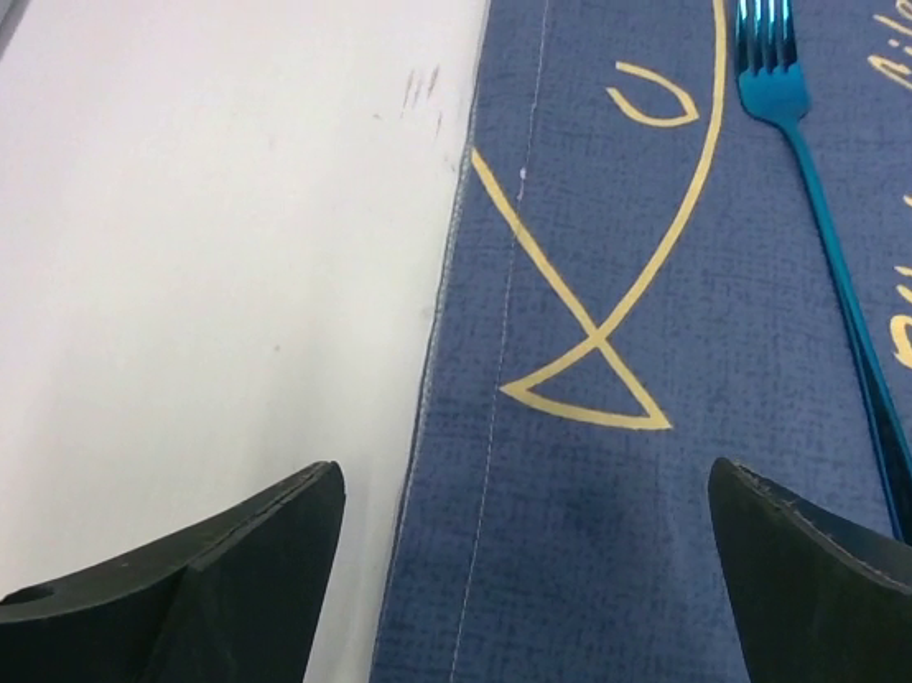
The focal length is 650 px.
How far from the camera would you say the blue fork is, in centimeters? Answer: 22.5
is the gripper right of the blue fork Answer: no
